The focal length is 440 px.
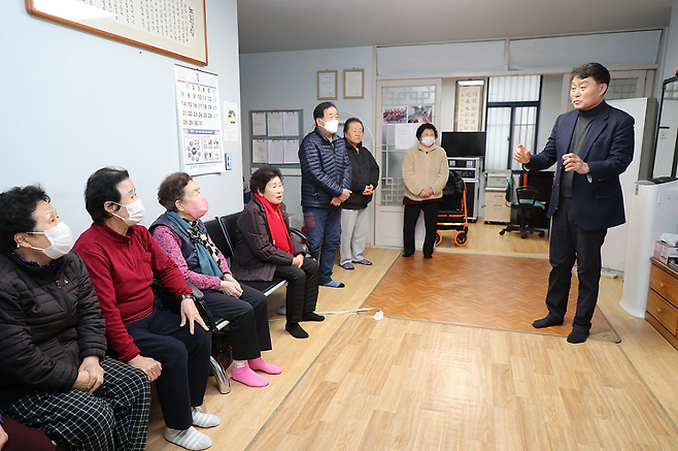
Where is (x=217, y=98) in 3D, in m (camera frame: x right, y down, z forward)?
(-0.95, -0.99, 3.46)

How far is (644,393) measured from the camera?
243cm

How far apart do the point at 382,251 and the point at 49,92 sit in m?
4.37

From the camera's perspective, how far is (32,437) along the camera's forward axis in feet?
4.67

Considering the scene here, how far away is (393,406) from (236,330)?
93 centimetres

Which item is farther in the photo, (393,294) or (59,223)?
(393,294)

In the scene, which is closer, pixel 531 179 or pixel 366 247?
pixel 366 247

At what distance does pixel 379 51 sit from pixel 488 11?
1697 millimetres

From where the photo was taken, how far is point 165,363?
193 centimetres

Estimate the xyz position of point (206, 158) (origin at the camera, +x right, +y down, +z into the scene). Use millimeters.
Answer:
(-999, -505, 3338)

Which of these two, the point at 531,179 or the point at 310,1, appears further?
the point at 531,179

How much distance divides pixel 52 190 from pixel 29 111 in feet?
1.20

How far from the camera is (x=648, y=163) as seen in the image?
450 cm

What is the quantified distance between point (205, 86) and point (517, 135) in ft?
23.7

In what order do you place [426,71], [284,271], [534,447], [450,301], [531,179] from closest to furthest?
[534,447], [284,271], [450,301], [426,71], [531,179]

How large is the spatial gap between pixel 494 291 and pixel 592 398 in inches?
72.6

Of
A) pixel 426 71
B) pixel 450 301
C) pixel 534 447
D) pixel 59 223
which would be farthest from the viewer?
pixel 426 71

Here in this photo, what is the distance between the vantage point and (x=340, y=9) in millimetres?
4246

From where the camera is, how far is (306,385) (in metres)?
2.51

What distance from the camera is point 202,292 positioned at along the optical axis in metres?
2.51

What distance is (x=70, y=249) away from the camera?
1.66 metres

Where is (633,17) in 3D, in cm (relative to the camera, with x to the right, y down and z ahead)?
(298, -211, 448)

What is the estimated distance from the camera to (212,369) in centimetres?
242
